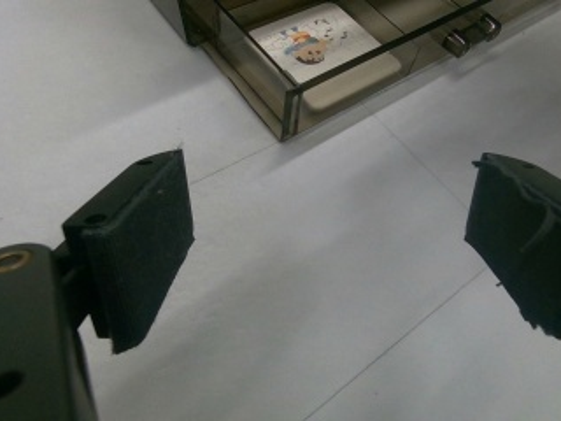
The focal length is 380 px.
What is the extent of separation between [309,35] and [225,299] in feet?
0.457

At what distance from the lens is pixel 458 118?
17.9 centimetres

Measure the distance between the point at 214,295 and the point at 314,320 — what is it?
0.115ft

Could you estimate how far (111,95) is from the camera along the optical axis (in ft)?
0.574

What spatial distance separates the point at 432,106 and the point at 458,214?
6.1cm

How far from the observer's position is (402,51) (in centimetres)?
16.6

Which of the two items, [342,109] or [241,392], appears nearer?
[241,392]

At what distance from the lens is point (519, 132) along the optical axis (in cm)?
17.7

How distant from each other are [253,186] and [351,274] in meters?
0.052

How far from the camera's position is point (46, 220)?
14.3cm

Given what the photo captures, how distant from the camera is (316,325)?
127 millimetres

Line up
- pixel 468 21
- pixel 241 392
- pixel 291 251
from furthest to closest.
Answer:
pixel 468 21
pixel 291 251
pixel 241 392

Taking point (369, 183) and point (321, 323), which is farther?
point (369, 183)

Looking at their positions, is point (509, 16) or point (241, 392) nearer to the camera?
point (241, 392)

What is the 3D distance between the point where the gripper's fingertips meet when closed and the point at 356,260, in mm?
43

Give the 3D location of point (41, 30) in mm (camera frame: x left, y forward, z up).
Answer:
(117, 194, 89)

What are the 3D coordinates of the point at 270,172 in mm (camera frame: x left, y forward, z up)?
(4, 158, 16)

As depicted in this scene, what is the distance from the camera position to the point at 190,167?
0.158 metres

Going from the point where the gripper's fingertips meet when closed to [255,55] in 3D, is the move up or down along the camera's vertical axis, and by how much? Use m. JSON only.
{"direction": "up", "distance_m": 0.060}

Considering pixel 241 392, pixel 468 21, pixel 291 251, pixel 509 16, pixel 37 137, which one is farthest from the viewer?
pixel 509 16

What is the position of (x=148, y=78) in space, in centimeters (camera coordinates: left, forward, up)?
(6.1, 18.2, 6.2)

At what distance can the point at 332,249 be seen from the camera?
142 mm

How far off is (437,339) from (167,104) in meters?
0.147

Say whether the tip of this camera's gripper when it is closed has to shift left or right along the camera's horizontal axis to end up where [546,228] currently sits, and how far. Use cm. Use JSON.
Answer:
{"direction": "right", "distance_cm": 3.1}

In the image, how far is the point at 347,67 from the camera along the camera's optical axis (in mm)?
149

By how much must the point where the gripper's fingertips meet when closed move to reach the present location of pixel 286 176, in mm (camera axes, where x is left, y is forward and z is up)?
(9, 50, 10)

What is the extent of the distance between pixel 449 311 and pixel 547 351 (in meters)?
0.035
